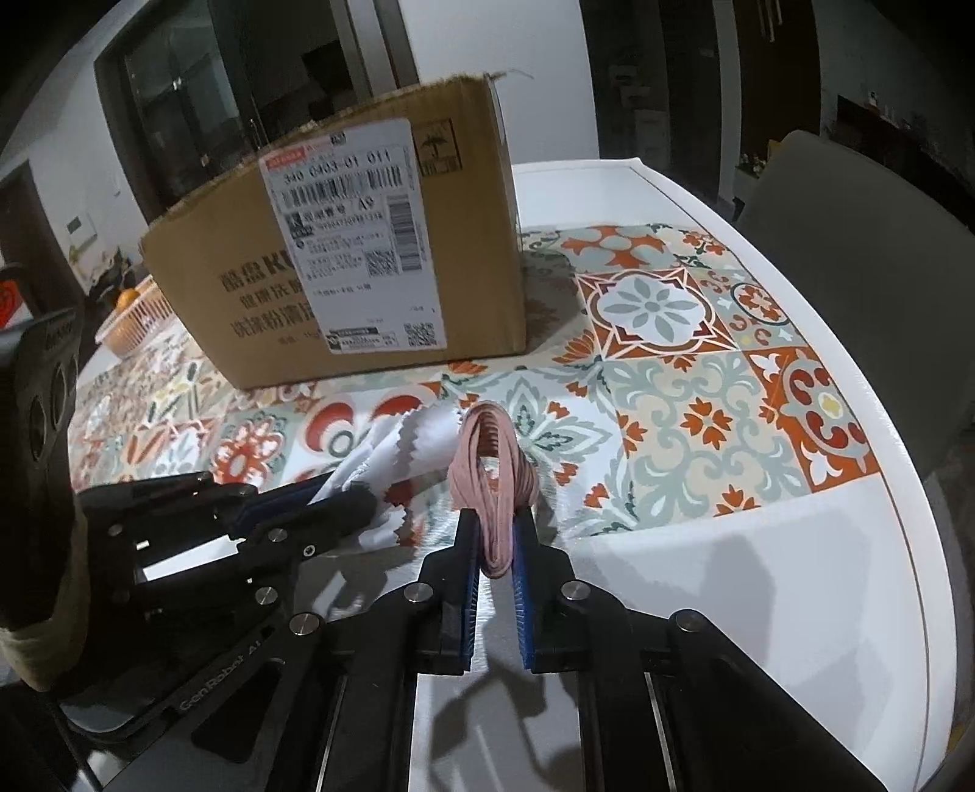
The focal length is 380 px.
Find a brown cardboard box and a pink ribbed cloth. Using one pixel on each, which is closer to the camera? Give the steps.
Brown cardboard box: pixel (218, 259), depth ~ 15.4 cm
Pink ribbed cloth: pixel (485, 430), depth ~ 13.1 cm
Depths: 13.1 < 15.4
Closer: pink ribbed cloth
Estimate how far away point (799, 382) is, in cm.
16.6
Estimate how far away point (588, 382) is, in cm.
19.4
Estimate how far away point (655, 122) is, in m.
2.22
